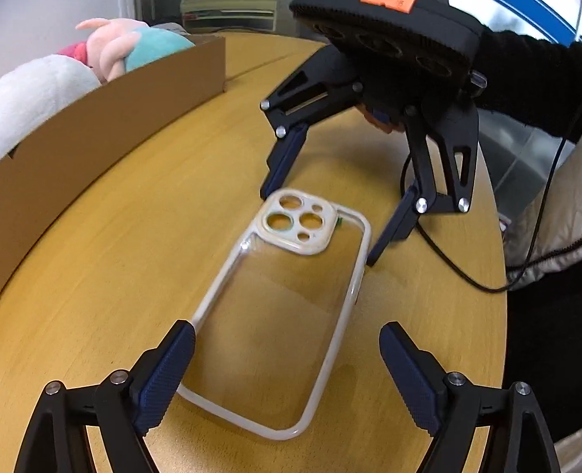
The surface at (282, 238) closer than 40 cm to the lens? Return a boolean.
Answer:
True
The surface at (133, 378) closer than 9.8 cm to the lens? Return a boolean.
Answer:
True
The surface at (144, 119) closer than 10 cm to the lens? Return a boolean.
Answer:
False
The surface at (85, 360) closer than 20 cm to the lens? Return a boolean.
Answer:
True
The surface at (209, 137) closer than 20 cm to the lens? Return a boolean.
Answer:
False
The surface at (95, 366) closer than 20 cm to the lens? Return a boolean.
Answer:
True
